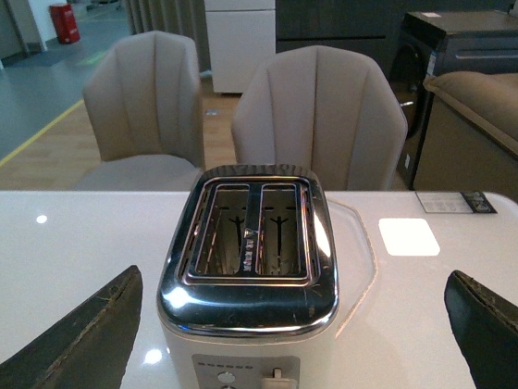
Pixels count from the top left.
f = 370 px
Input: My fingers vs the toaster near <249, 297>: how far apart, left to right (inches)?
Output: Roughly 0.7 in to the left for the toaster near <249, 297>.
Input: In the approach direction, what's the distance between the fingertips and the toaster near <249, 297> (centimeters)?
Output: 13.3 cm forward.
